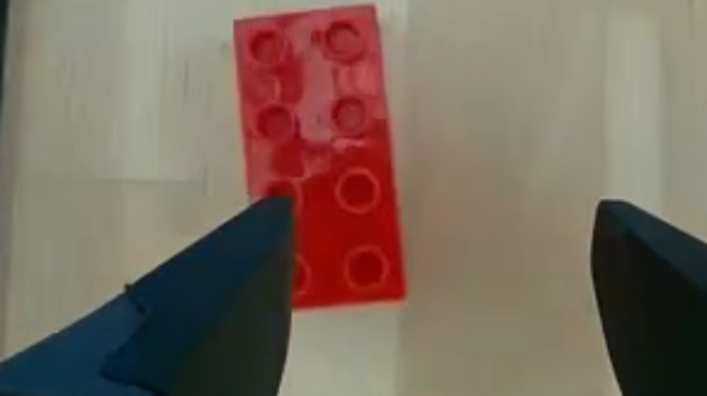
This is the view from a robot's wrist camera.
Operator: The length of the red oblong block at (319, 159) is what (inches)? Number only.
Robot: 2.5
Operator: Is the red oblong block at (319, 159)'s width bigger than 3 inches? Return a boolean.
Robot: False
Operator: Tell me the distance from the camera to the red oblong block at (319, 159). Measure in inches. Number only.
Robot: 6.6
